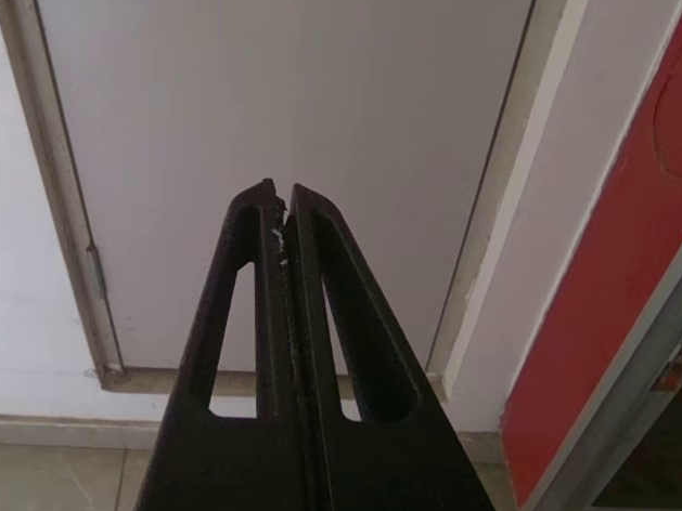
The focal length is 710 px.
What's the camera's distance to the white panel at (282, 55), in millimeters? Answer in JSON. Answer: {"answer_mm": 763}
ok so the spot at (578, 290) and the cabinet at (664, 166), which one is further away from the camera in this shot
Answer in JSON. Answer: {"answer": "spot at (578, 290)"}
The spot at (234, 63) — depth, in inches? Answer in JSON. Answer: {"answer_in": 30.1}
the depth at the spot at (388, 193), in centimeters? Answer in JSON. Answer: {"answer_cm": 91.1}
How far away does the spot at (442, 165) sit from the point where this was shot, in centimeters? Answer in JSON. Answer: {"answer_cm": 88.5}
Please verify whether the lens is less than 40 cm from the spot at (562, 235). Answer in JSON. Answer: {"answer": false}
